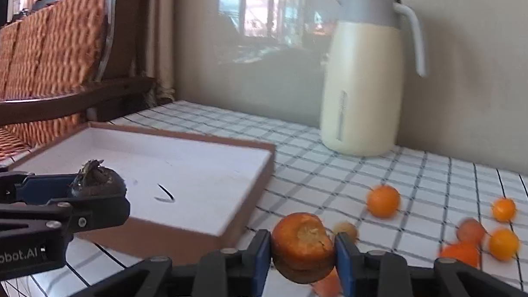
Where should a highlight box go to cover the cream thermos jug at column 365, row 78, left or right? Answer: Right
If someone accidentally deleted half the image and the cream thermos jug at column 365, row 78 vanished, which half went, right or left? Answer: Right
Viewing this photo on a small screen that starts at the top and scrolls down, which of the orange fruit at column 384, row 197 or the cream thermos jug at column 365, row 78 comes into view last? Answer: The orange fruit
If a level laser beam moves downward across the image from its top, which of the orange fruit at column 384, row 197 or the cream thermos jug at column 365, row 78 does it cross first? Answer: The cream thermos jug
